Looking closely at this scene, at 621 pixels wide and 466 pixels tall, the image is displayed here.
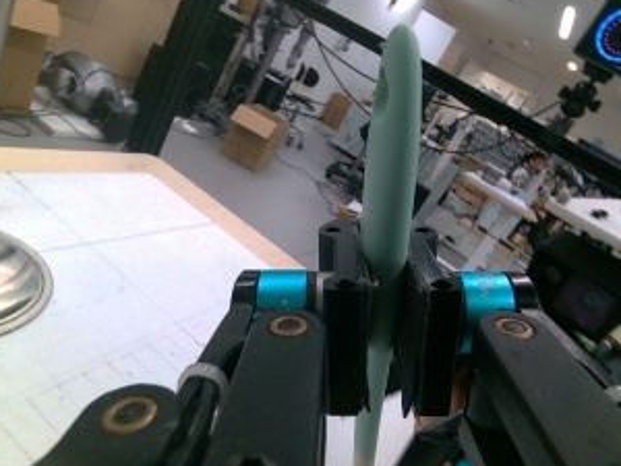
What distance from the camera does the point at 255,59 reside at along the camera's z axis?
3527 millimetres

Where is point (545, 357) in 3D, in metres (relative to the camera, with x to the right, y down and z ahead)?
(0.034, 0.018, 0.062)

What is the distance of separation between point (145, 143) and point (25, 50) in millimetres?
972

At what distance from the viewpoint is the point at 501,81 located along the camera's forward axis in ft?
13.52

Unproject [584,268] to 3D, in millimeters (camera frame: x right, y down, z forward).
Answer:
(109, 14, 173)

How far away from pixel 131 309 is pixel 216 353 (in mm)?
353

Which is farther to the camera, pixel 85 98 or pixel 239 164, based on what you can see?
pixel 239 164

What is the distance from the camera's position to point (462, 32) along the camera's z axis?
4160 millimetres

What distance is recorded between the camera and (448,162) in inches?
142.44

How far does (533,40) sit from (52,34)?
380.3cm

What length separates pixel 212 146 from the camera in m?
3.12

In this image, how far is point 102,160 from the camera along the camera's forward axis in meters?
0.61

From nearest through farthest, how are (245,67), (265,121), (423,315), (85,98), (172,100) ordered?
(423,315) < (172,100) < (85,98) < (265,121) < (245,67)

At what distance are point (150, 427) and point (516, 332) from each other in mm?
54

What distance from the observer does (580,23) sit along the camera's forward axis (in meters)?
3.78

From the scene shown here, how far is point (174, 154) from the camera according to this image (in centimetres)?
264.8

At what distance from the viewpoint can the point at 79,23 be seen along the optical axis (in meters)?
2.49

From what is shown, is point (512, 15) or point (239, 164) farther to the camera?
point (512, 15)

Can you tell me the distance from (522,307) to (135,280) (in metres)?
0.41

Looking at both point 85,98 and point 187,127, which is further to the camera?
point 187,127

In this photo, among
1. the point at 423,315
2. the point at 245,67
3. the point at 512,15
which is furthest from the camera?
the point at 512,15

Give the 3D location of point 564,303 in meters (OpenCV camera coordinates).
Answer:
(0.105, 0.029, 0.181)

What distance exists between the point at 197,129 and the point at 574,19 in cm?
334.4
